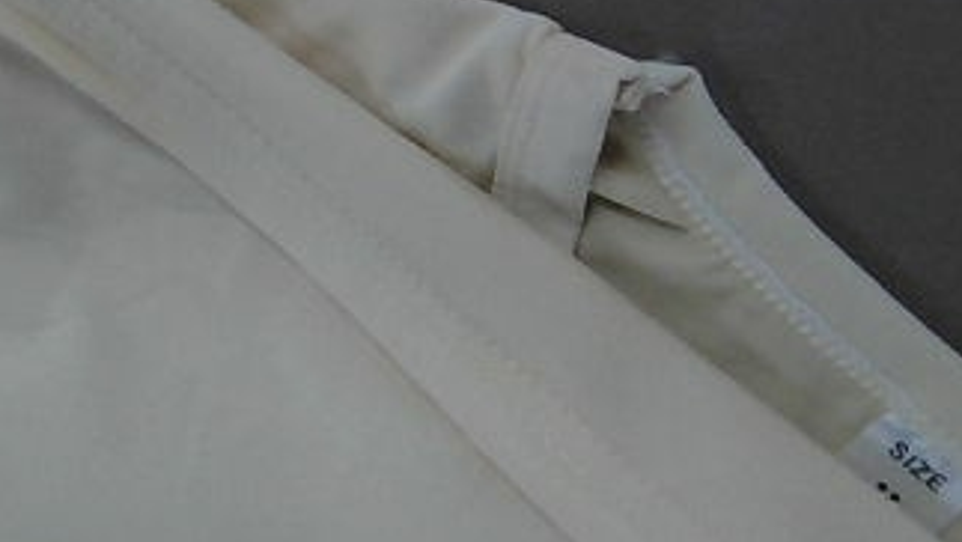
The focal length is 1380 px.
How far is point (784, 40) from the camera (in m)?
0.24
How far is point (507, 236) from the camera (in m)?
0.26
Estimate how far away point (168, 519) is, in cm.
29.5
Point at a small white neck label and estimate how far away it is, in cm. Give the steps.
Position in the image: (918, 477)
Edges: (868, 427), (958, 517)
Size in the image = √((958 - 868)² + (517 - 427)²) = 127 px
Physical size ≈ 2.1 cm
Depth = focal length · physical size / size in the image = 1380 · 2.1 / 127 = 22.8 cm
